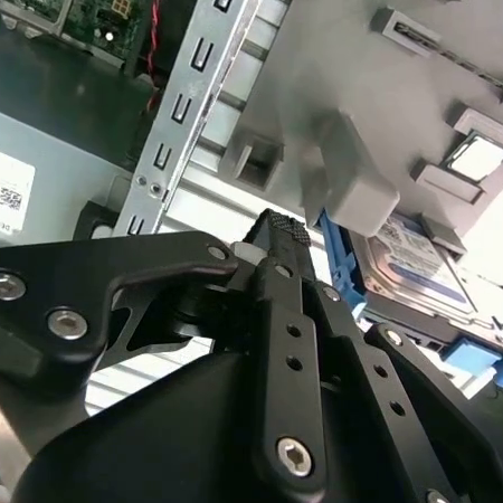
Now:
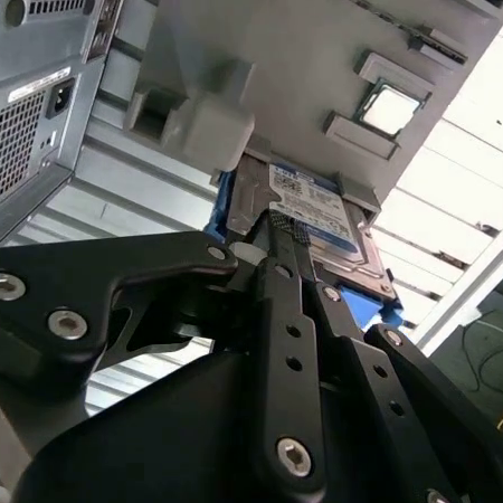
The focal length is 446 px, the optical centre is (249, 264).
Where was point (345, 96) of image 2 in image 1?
[436, 146]
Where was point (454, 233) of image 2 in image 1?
out of view
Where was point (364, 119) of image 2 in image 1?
[452, 166]
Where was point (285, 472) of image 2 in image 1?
on the gripper
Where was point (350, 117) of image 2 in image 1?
[438, 165]
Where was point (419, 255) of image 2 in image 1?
[488, 287]
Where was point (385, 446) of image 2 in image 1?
on the gripper
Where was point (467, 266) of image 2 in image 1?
out of view
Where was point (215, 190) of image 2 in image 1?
hidden
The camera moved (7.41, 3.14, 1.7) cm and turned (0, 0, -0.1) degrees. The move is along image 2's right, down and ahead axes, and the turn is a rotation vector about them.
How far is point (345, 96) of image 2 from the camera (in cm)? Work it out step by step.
In image 1: (436, 146)
Lens distortion: small
Corrected for the turn = (436, 146) rotated by (0, 0, 0.1) degrees = (436, 146)
Disparity in x = 436 - 345 = 91 px
Pixels from centre = 436 - 249 = 187 px
Depth = (focal length * move right - pixels from centre * move ahead) / disparity = (446 * 7.41 - 187 * 1.7) / 91 = (3304.86 - 317.9) / 91 = 2986.96 / 91 = 32.8 cm
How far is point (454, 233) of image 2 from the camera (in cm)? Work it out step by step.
In image 1: out of view, so can't triangulate
Depth ~ 39.2 cm
